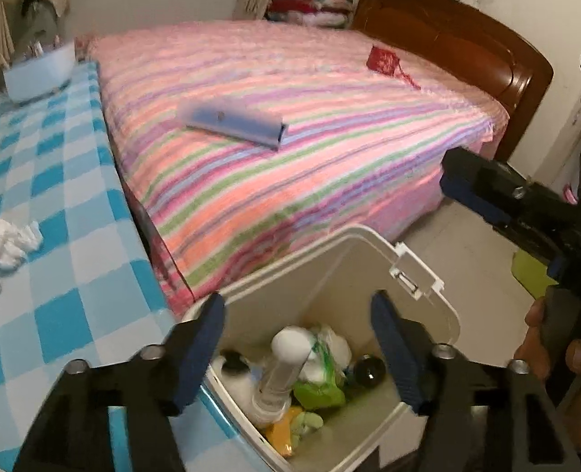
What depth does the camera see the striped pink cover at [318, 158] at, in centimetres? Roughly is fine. 37 cm
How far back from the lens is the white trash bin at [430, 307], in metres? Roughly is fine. 0.25 m
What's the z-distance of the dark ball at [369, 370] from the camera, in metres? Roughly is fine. 0.29 m
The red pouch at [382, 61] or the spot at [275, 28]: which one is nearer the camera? The red pouch at [382, 61]
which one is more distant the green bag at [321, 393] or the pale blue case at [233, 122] The pale blue case
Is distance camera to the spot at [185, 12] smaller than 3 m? Yep
